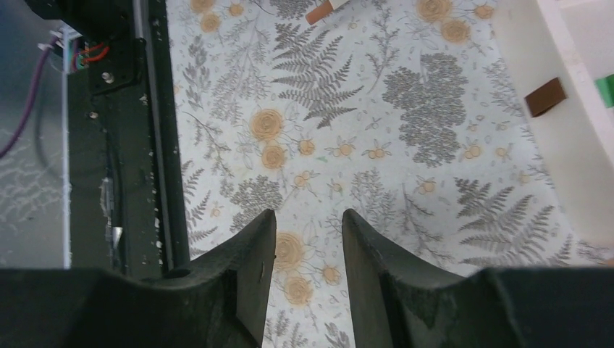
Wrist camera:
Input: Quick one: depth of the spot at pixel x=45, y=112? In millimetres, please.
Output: Estimated at 436 millimetres.
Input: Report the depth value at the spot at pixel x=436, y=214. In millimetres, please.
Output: 312 millimetres, roughly.
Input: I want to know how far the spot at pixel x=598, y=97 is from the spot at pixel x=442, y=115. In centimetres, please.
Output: Approximately 12.5 centimetres.
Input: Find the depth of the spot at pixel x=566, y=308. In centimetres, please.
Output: It's about 3.1 centimetres away.
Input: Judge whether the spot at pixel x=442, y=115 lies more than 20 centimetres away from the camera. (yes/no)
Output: yes
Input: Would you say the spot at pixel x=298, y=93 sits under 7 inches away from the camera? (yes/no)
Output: no
